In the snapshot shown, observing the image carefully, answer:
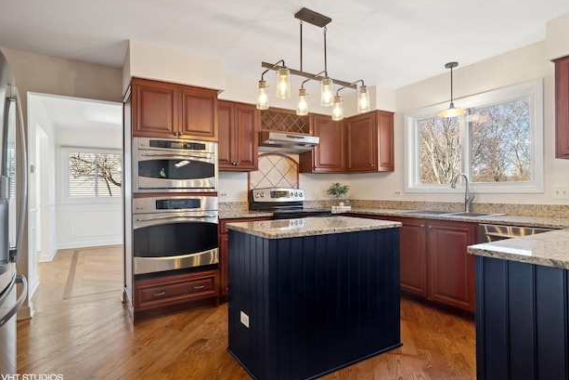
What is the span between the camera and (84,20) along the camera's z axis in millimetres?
2496

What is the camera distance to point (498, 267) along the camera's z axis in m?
1.22

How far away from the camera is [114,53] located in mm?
3085

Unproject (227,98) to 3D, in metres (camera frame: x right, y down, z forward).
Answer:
(-0.65, -1.04, 3.72)

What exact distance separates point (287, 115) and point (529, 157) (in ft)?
8.62

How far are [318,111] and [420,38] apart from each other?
176 centimetres

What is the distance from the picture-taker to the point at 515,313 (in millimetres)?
1174

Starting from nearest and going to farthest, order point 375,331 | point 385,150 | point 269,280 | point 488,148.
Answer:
point 269,280, point 375,331, point 488,148, point 385,150

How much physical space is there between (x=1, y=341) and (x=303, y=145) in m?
3.30

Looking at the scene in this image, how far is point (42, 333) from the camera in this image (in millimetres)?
2638

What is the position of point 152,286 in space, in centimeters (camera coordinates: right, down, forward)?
(-120, 88, 297)

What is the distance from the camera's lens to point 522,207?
308 cm

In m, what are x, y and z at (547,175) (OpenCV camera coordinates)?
(2.34, -0.13, 2.91)

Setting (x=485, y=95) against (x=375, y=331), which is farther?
(x=485, y=95)

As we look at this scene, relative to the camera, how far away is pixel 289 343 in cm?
189

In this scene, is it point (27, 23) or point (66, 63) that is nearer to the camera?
point (27, 23)

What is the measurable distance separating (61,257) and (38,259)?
31 centimetres

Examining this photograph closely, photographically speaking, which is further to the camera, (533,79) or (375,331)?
(533,79)

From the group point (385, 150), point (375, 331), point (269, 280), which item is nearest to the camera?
point (269, 280)

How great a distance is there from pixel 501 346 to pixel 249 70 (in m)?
3.35

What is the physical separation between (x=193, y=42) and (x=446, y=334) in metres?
3.26

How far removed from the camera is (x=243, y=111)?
3780 mm

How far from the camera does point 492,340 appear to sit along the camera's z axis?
4.06 feet
